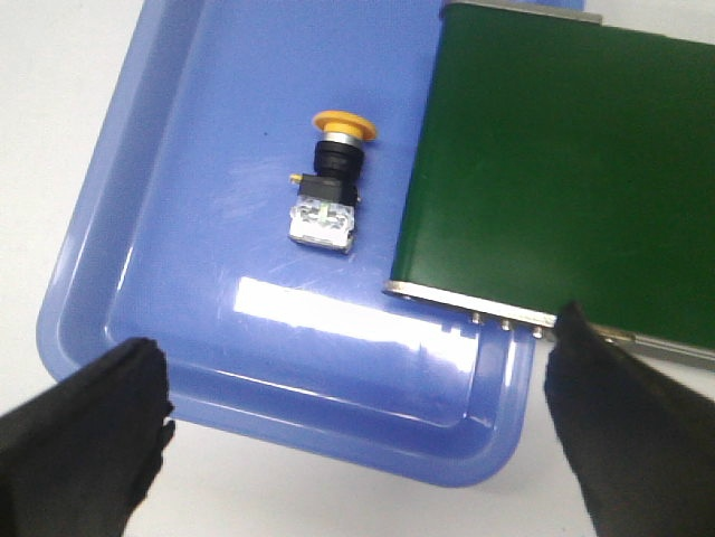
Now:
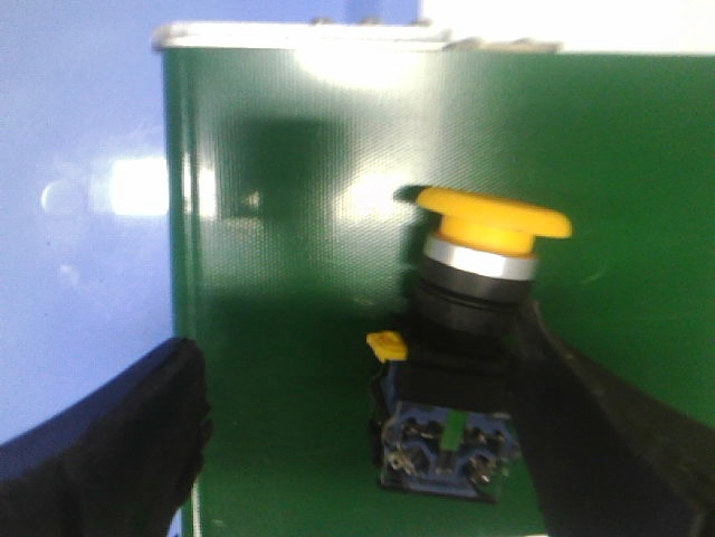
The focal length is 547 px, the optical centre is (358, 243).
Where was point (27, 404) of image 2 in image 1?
[279, 225]
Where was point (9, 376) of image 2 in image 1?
[275, 204]
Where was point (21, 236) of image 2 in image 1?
[311, 124]
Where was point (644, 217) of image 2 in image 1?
out of view
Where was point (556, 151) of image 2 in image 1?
[671, 82]
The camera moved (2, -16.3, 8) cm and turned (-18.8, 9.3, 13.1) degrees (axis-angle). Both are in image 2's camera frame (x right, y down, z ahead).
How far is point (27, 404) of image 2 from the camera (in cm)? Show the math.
Same point in image 1: (279, 225)
Lens distortion: small
Without the rotation = (279, 225) rotated by (18.8, -9.3, -13.1) degrees = (153, 65)
Disparity in y = 65 - 404 = -339 px
Pixels from centre = 65 - 243 = -178 px
Depth = (focal length × move down - pixels from centre × move ahead) / disparity = (547 × (-16.3) - (-178) × 8) / (-339) = (-8916.1 - (-1424)) / (-339) = -7492.1 / (-339) = 22.1 cm
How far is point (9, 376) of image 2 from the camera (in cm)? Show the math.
Same point in image 1: (275, 204)
Lens distortion: small
Without the rotation = (275, 204) rotated by (18.8, -9.3, -13.1) degrees = (141, 42)
Disparity in y = 42 - 376 = -334 px
Pixels from centre = 42 - 243 = -201 px
Depth = (focal length × move down - pixels from centre × move ahead) / disparity = (547 × (-16.3) - (-201) × 8) / (-334) = (-8916.1 - (-1608)) / (-334) = -7308.1 / (-334) = 21.9 cm
